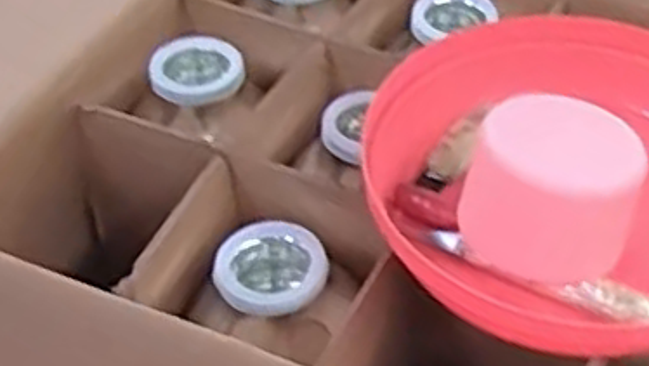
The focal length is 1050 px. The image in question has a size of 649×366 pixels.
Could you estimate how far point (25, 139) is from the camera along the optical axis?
61.8cm

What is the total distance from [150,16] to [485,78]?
0.228m

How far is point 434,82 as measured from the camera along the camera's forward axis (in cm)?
58.9

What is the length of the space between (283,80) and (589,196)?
0.218 metres

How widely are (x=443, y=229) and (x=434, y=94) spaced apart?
85mm

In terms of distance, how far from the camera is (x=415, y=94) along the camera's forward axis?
0.584 m

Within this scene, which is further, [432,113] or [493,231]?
[432,113]

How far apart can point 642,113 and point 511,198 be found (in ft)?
0.372

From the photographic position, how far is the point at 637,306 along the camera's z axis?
0.502 m

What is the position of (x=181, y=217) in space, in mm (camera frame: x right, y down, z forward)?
(-78, 19, 577)

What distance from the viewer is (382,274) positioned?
1.799 feet

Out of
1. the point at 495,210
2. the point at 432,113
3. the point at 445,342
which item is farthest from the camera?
the point at 445,342

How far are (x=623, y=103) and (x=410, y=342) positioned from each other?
0.649ft

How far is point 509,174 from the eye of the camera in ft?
1.716

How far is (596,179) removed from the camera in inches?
20.25

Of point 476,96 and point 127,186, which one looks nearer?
point 476,96

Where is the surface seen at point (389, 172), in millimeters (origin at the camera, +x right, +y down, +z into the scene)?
(35, -6, 570)

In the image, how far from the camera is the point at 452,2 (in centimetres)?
70.3

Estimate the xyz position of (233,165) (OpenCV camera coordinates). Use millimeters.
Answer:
(-52, -10, 607)

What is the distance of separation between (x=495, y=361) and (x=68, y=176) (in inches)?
11.36

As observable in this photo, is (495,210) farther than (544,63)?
No

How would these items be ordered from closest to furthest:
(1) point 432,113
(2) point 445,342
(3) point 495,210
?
(3) point 495,210 → (1) point 432,113 → (2) point 445,342

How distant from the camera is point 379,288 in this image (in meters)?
0.547
